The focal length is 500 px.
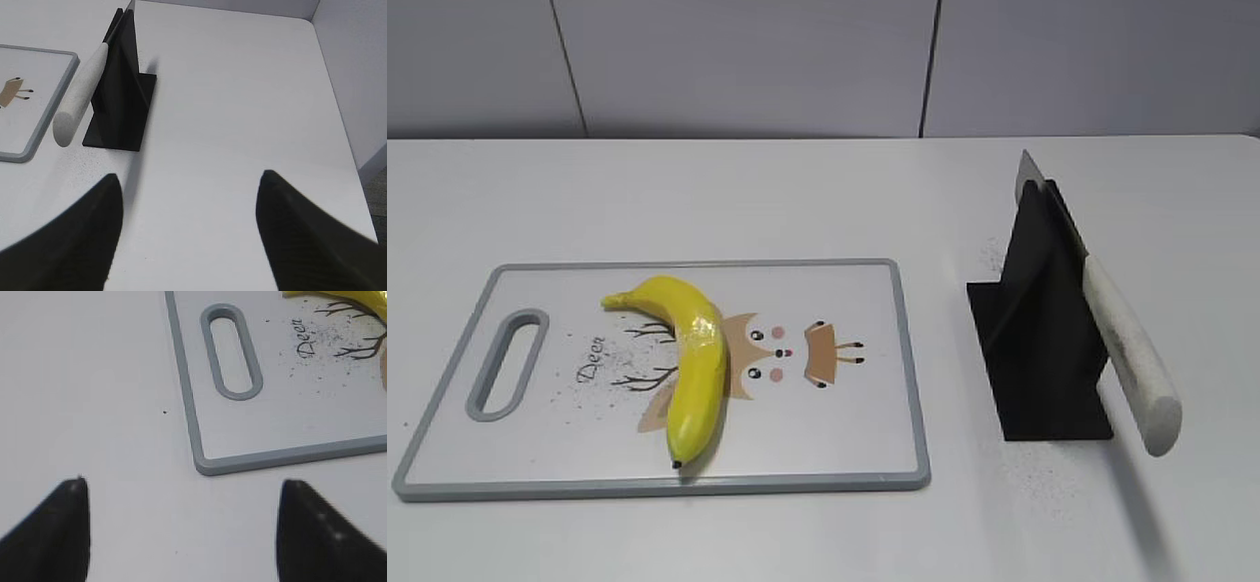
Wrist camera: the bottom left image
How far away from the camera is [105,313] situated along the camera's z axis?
0.472 m

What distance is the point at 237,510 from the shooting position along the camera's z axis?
36.6 centimetres

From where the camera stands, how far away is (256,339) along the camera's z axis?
1.444ft

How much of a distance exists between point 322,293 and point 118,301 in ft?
0.638

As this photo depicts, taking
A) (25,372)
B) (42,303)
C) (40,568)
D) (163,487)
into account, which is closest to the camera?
(40,568)

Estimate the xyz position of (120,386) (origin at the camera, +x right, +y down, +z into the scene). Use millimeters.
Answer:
(-62, -43, 426)

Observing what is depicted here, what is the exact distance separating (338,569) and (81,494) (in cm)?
5.4

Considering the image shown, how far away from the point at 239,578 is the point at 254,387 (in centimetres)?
15.1

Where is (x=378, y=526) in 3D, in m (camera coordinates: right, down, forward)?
(0.125, 0.060, 0.357)

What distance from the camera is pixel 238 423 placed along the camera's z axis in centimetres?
39.7

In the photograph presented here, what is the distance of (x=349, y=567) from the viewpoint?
0.084 meters

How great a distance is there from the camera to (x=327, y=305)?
456mm

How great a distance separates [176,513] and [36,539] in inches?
11.00

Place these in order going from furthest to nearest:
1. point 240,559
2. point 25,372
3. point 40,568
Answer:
point 25,372 > point 240,559 > point 40,568

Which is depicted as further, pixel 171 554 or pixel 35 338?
pixel 35 338

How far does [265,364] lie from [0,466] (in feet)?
0.751

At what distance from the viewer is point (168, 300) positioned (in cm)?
47.1

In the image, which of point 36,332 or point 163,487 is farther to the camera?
point 36,332

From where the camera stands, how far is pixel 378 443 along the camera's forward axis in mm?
382

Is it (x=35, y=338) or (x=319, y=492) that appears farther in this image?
(x=35, y=338)

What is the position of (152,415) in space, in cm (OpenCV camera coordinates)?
(-3.4, -1.8, 41.0)

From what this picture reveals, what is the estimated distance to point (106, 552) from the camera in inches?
13.93

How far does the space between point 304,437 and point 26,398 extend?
23.1cm
